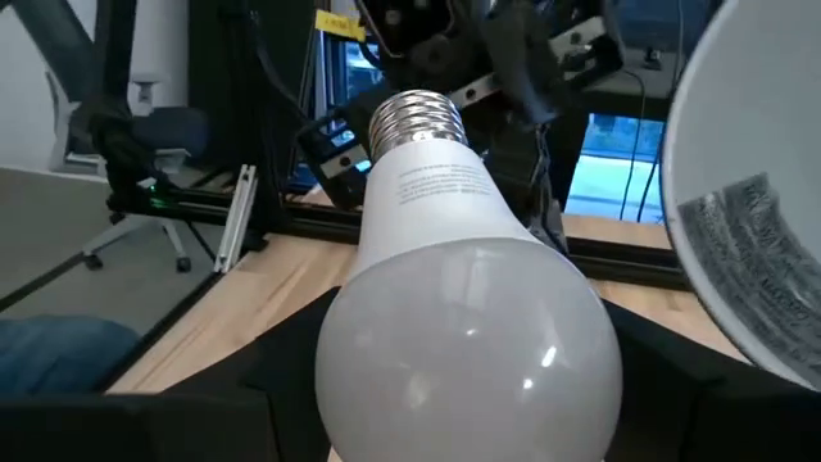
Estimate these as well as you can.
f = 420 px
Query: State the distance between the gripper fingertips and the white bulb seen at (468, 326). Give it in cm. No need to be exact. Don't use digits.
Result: Four centimetres
